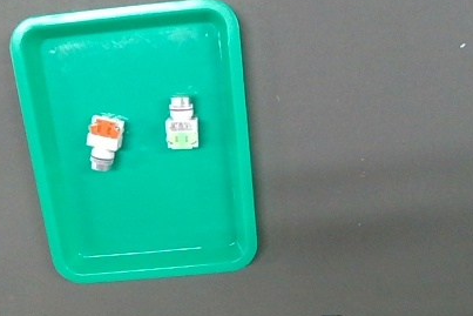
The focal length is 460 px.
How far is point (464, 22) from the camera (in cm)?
53.2
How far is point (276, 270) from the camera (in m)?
0.613
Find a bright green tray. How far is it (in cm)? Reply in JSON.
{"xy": [144, 216], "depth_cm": 59.6}
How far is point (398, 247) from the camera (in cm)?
60.3
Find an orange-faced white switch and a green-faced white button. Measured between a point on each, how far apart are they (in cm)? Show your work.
Orange-faced white switch: at (103, 139), depth ≈ 54.5 cm
Green-faced white button: at (182, 123), depth ≈ 53.7 cm
Difference in the image plane ≈ 9.7 cm
Depth difference = 54.5 - 53.7 = 0.8 cm
Total distance = √(difference in the image plane² + depth difference²) = √(9.7² + 0.8²) = 9.7 cm
